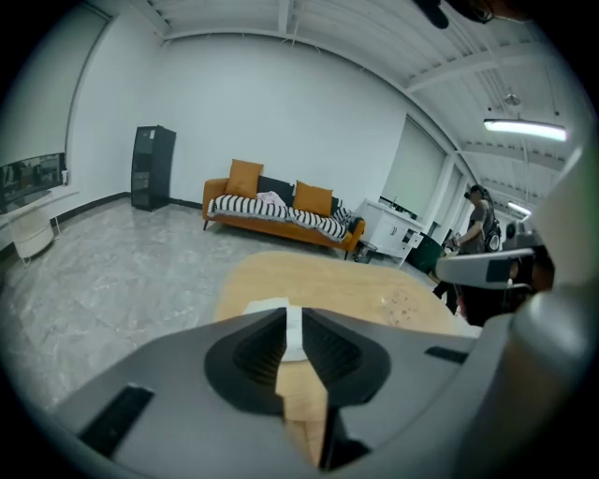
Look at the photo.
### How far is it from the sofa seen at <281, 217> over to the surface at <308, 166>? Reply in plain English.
It comes to 0.92 m.

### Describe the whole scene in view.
A gripper with dark jaws points over a light wooden table in a bright room with white walls and a grey floor. Against the far wall are a sofa with cushions and striped fabric, a tall dark cabinet and a white cabinet. A person stands off to the right, under a ceiling with lit strip lights.

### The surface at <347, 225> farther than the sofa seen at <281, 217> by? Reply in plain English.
0.30 m behind.

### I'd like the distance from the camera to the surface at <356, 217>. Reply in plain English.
That's 1.53 m.

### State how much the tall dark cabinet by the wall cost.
Can't tell from the photo.

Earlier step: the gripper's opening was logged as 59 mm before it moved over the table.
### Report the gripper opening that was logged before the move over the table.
The logged gripper opening was 59 mm.

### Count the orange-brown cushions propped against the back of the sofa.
Two cushions.

